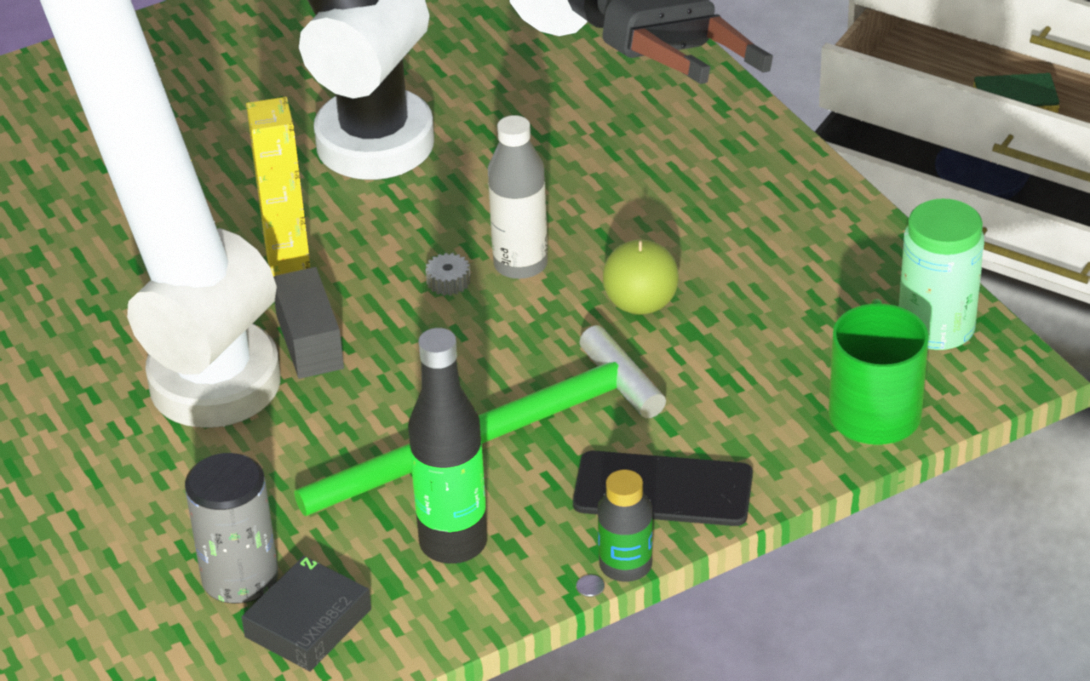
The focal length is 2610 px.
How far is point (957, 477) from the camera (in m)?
3.234
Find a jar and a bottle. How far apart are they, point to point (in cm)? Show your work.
Jar: at (943, 270), depth ≈ 235.6 cm
Bottle: at (625, 528), depth ≈ 217.9 cm
Offset across the image ≈ 36.6 cm
Depth offset = 235.6 − 217.9 = 17.7 cm
Total distance = √(offset across the image² + depth offset²) = √(36.6² + 17.7²) = 40.7 cm
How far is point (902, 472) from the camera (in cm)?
231.5
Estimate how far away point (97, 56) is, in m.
2.176
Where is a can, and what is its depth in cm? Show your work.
Position in the image: (232, 527)
Edges: (220, 454), (244, 602)
Size in the image = √((244 − 220)² + (602 − 454)²) = 150 px
True size ≈ 13.2 cm
Depth = focal length × true size / size in the image = 2610 × 13.2 / 150 = 229.7 cm
